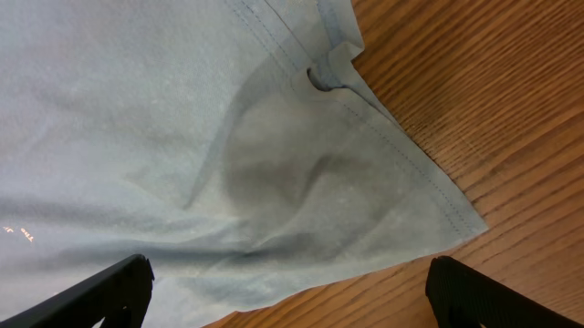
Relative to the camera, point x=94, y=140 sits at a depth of 0.189 meters.
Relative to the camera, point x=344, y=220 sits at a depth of 0.192 meters.
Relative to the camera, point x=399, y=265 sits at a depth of 0.201 meters.
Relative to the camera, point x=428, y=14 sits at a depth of 0.142 meters.
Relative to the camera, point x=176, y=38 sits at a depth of 0.159 meters.
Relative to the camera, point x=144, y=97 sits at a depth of 0.174 meters.
